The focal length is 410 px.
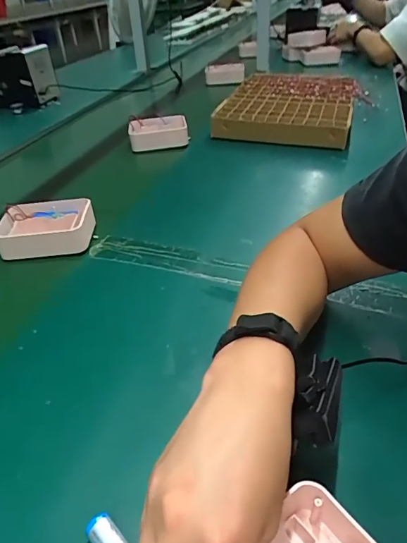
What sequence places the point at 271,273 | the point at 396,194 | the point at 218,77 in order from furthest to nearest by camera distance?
1. the point at 218,77
2. the point at 271,273
3. the point at 396,194

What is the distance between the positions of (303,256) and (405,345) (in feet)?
0.507

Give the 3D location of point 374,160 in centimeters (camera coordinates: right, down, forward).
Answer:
(42.4, -27.4, 102.4)

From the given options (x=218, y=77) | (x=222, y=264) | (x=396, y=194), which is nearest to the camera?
(x=396, y=194)

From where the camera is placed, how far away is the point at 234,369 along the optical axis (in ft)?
0.887

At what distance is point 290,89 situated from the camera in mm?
1023

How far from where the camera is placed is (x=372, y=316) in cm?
46.4

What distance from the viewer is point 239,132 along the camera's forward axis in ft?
2.866

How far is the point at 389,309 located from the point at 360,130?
61.9 cm

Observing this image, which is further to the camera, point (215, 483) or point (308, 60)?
point (308, 60)

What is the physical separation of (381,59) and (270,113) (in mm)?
653

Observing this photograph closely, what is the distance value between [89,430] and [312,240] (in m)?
0.275

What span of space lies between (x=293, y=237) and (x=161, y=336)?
17.4 cm

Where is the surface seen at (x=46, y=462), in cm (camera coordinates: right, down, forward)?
(-13.6, 16.4, 35.7)

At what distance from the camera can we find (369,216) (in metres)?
0.348

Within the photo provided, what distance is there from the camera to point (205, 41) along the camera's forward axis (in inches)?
80.48

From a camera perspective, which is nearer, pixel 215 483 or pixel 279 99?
pixel 215 483

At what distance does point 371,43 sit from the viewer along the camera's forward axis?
127.6 cm

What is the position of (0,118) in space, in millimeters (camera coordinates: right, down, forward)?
(-577, -433, 1175)

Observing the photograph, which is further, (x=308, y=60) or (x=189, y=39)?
(x=189, y=39)

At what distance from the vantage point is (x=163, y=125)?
2.942 feet

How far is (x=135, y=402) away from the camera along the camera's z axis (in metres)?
0.401

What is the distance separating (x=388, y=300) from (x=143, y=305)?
286 mm
